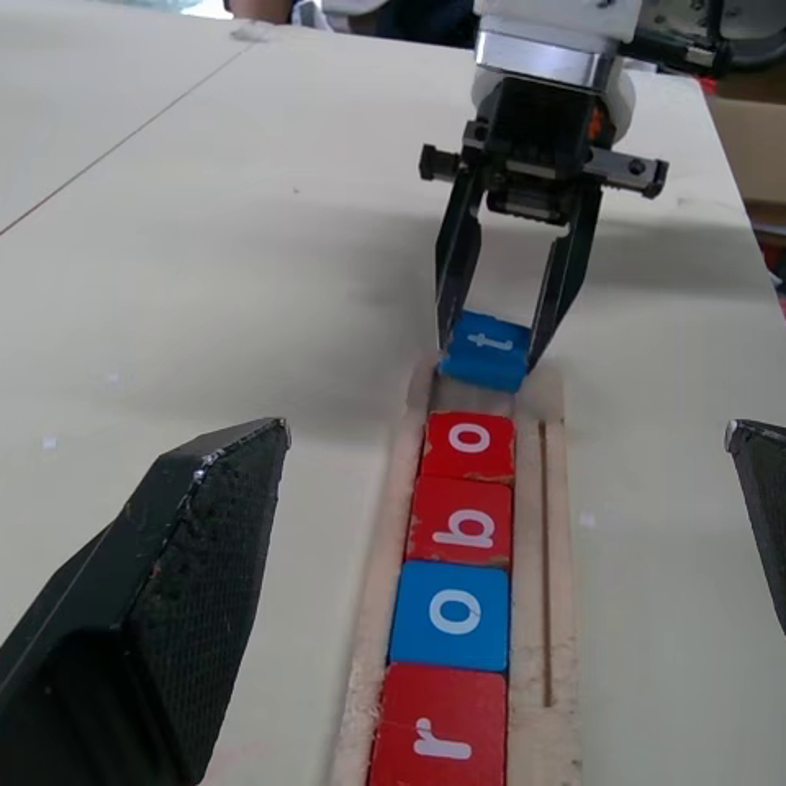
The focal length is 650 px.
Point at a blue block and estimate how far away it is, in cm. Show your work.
Pixel: (452, 606)
Endpoints: (397, 610), (508, 621)
Span in pixels = sqrt((508 - 397)^2 + (621 - 610)^2) = 112 px
Real span ≈ 3.0 cm
Depth = focal length * real span / span in pixels = 650 * 3.0 / 112 = 17.4 cm
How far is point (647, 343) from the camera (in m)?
0.286
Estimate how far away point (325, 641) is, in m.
0.179
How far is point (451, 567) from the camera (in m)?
0.187
